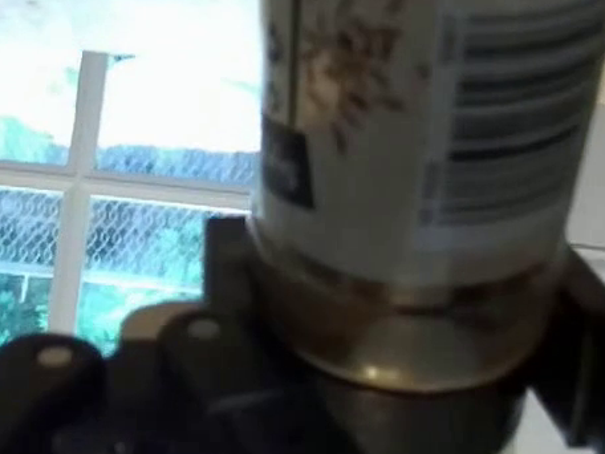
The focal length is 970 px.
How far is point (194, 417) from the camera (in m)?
0.109
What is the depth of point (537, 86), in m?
0.106
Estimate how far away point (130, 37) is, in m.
0.406
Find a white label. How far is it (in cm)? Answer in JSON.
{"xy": [438, 27], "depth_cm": 10.0}
